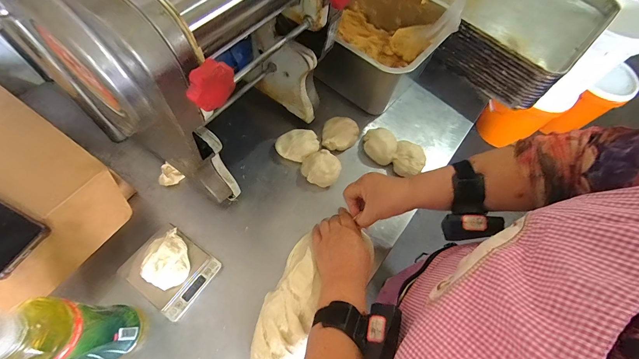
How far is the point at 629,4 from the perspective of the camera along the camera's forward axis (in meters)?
1.068

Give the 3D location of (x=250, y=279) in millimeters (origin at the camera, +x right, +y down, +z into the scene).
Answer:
(-113, 164, 472)

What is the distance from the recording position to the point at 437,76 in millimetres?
754

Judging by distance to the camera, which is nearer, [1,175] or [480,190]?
[480,190]

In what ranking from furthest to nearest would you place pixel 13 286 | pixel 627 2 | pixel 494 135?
pixel 494 135 > pixel 627 2 > pixel 13 286

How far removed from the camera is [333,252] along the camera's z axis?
41.9 cm

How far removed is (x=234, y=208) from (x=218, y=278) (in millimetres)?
123

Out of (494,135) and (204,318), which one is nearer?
(204,318)

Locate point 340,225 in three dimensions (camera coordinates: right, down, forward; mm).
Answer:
(33, 71, 450)

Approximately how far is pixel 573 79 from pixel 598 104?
48.0cm

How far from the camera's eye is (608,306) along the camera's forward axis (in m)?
0.169

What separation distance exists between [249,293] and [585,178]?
1.520ft

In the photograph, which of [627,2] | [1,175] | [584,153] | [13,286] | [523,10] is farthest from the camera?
[627,2]

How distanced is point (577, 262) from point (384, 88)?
461mm

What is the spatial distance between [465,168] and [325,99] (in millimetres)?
369

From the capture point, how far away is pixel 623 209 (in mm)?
215

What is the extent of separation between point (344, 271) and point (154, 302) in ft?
0.964

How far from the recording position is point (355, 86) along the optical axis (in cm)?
63.3

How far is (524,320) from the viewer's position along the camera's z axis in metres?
0.192

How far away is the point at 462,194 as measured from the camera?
1.242 ft

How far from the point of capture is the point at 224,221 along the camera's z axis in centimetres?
51.2

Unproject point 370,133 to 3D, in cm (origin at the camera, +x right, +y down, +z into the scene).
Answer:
(10.5, -9.5, 59.3)

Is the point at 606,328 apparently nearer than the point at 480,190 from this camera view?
Yes
